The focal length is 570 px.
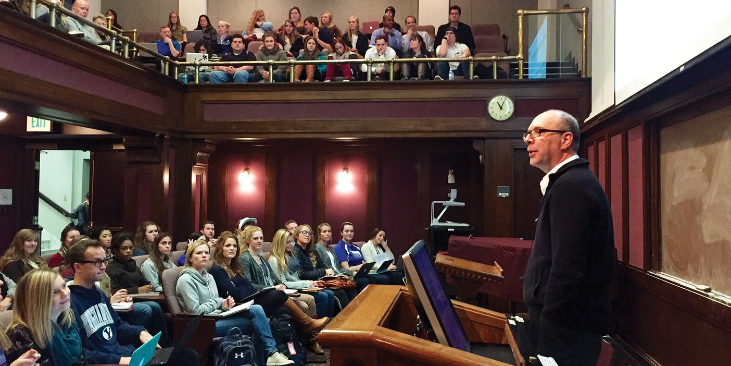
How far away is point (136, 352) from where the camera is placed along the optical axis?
2.11m

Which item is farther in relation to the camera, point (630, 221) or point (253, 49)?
point (253, 49)

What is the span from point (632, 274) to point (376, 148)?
17.5 ft

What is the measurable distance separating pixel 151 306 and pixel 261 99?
153 inches

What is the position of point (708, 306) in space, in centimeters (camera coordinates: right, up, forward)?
(184, -66, 304)

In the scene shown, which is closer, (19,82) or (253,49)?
(19,82)

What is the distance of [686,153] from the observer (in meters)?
3.52

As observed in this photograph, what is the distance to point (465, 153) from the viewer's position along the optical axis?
8953 millimetres

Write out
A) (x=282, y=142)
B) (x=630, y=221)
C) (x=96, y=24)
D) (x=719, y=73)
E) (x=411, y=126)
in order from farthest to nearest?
(x=282, y=142), (x=411, y=126), (x=96, y=24), (x=630, y=221), (x=719, y=73)

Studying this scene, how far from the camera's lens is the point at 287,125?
7258 millimetres

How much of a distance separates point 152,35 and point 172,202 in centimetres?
488

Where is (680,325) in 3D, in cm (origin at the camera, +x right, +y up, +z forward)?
(194, -88, 349)

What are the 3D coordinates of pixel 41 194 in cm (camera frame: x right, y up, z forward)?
(-623, -23, 1090)

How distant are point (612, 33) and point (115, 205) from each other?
778 cm

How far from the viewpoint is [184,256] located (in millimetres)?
5535

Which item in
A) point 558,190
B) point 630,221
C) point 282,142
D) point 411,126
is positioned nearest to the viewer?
point 558,190

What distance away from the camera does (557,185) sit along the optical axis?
1722mm

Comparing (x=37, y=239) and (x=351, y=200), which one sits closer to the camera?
(x=37, y=239)

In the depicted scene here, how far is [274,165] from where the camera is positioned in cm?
945

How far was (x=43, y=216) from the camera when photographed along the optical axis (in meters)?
11.1

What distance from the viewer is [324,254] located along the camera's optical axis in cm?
612

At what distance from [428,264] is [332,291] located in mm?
4158

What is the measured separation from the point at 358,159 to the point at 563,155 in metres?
7.53
